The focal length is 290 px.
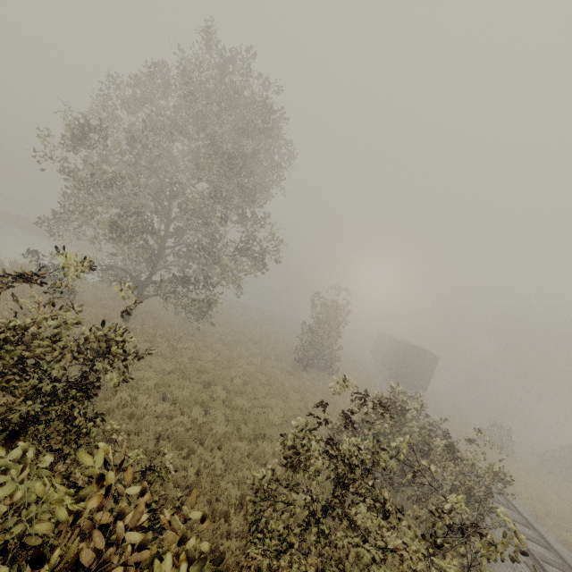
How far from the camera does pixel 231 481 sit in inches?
308

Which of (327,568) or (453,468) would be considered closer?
(327,568)

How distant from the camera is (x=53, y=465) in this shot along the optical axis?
363 cm

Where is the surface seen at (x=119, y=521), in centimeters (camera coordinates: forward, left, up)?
(220, 128, -181)

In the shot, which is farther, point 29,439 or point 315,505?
point 315,505

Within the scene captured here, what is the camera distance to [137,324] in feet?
52.5

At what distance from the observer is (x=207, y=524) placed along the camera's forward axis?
282 cm

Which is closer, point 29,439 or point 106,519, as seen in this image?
point 106,519

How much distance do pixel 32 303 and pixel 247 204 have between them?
1127cm

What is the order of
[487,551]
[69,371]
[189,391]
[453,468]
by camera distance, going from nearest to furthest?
[487,551] < [453,468] < [69,371] < [189,391]

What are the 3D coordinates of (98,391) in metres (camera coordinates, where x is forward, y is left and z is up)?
(9.48, 6.20, -3.51)

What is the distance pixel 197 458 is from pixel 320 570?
4787 mm

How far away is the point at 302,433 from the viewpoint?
15.0 ft

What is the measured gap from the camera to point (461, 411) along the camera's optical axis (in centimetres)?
3459

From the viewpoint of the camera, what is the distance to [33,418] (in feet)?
12.8

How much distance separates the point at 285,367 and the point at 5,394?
1850 cm

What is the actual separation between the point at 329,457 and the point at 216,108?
12.5 metres

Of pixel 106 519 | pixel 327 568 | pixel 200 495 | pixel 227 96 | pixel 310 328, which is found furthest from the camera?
pixel 310 328

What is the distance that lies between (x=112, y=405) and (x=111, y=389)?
150 centimetres

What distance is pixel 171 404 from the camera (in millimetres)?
10742

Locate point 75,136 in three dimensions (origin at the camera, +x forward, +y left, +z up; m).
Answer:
(10.14, 7.46, 5.31)
